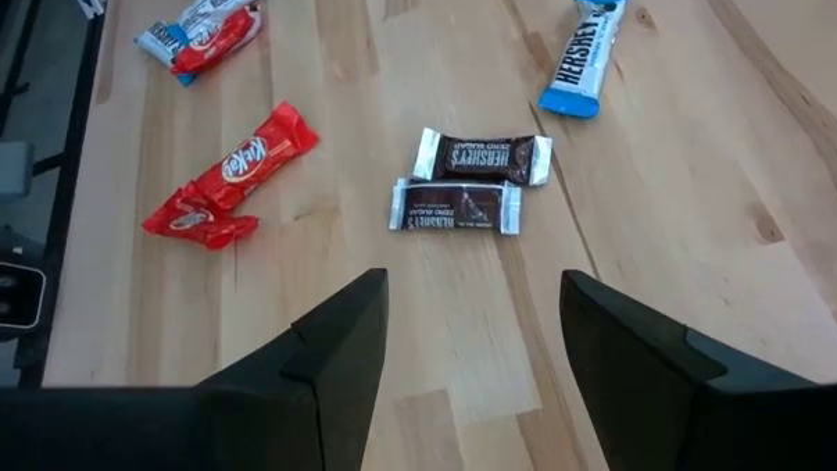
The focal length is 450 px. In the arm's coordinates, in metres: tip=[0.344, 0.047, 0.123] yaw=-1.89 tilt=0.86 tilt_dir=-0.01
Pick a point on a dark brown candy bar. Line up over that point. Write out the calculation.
Dark brown candy bar: at (514, 159)
Spot straight below the gripper: (549, 365)
Gap right in the image: about -0.008 m
Gap up in the image: about 0.111 m
Image right, in the arm's axes = (cos(yaw), sin(yaw)) = (cos(-1.89), sin(-1.89)) = (-0.314, -0.949)
Image up, in the arm's axes = (-sin(yaw), cos(yaw)) = (0.949, -0.314)
Move = gap right * image right + gap up * image up = -0.008 * (-0.314, -0.949) + 0.111 * (0.949, -0.314) = (0.108, -0.027) m
New position = tip + move = (0.344, 0.047) + (0.108, -0.027) = (0.452, 0.020) m
Length of the move = sqrt(0.108^2 + (-0.027)^2) = 0.111 m
Already lined up (within 0.02 m)? 0.111 >= 0.02, so no
